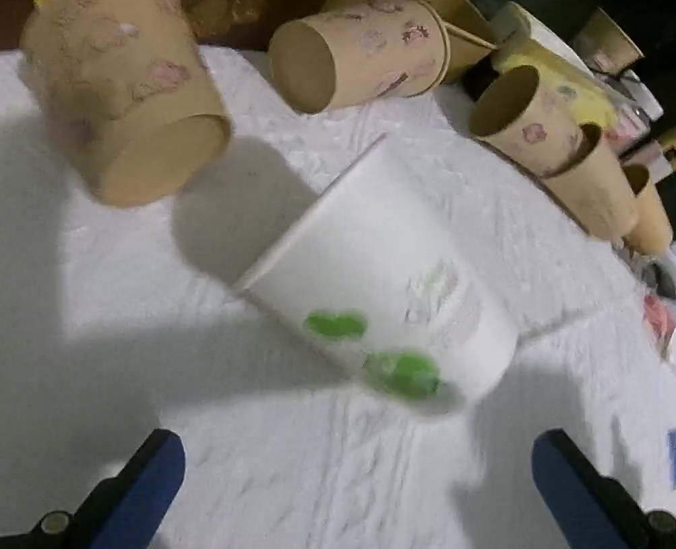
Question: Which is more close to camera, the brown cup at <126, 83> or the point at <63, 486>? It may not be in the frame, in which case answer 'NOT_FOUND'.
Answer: The point at <63, 486> is the nearer one.

